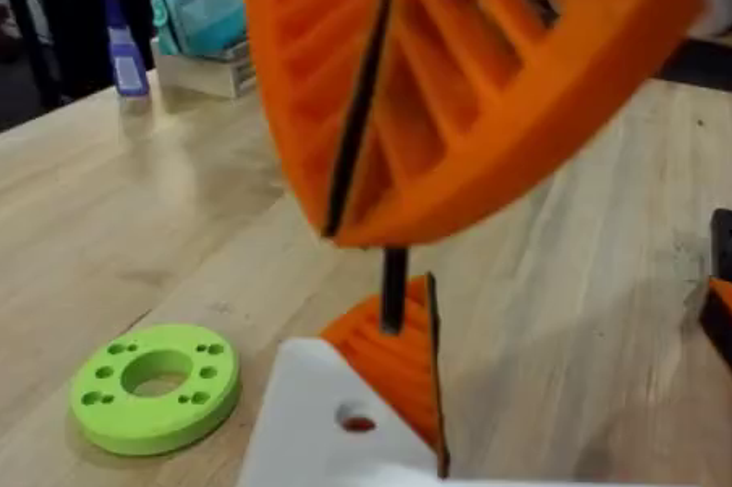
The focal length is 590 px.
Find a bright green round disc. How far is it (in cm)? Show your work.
Location: (133, 423)
Endpoints: (72, 389), (237, 389)
Size in the image = 237 − 72 = 165 px
Actual size ≈ 8.8 cm
Depth = focal length × actual size / size in the image = 590 × 8.8 / 165 = 31.5 cm
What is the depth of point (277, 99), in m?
0.111
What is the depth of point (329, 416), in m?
0.125
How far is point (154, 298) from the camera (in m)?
0.423
